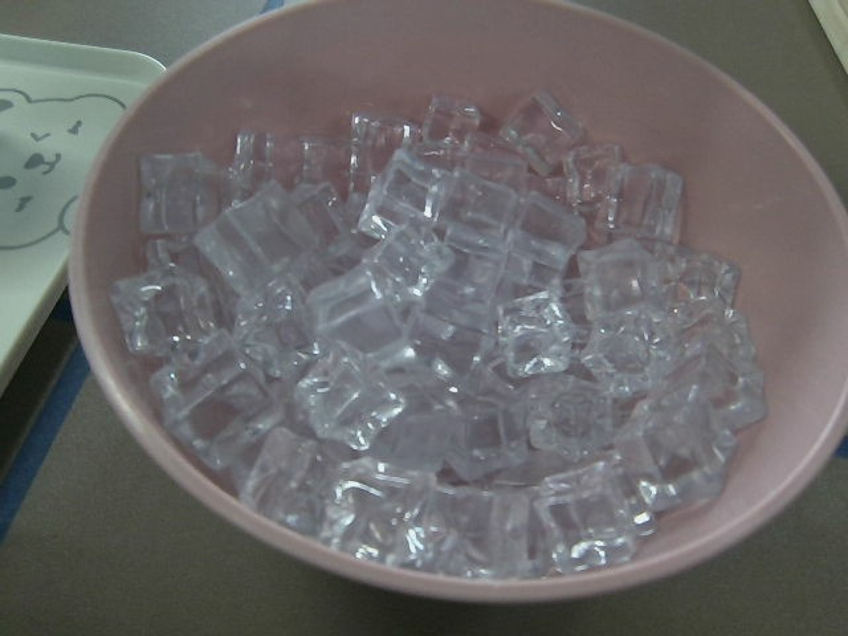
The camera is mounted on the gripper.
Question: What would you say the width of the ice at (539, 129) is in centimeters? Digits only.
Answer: 2.4

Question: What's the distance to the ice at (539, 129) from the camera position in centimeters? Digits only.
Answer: 23.3

